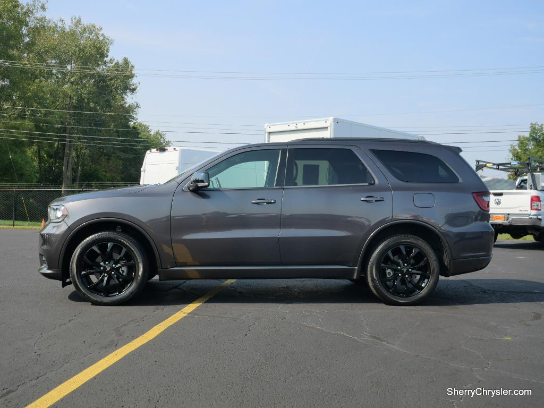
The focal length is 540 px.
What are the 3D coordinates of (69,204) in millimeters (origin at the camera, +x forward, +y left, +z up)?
(6047, 2269, -3)

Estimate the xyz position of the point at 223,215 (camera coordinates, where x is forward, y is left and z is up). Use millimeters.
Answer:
(5977, 533, -127)

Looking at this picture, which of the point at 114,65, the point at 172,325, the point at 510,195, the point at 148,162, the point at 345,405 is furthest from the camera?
the point at 114,65

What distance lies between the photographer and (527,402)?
133 inches

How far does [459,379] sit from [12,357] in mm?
3337

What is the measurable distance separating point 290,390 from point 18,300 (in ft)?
13.6

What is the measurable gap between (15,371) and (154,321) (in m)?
1.61

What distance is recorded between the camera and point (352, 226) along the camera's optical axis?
19.8ft

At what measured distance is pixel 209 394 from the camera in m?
3.41

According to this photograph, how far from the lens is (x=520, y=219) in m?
14.0

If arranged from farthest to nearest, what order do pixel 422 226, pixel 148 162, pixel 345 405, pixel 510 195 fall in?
pixel 148 162 > pixel 510 195 > pixel 422 226 > pixel 345 405

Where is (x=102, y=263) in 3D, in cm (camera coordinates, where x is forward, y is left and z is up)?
(605, 191, -67)

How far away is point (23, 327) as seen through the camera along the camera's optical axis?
5.04 meters

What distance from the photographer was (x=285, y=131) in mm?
13859

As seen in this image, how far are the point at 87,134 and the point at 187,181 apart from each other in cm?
5751

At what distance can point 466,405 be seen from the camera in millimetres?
3322

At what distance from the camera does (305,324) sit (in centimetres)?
521

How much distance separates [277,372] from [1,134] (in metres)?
44.8

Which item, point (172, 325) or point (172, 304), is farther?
point (172, 304)

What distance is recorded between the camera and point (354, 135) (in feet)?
44.1

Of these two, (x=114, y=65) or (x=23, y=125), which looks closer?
(x=23, y=125)

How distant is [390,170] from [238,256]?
201 centimetres

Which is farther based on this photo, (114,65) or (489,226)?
(114,65)
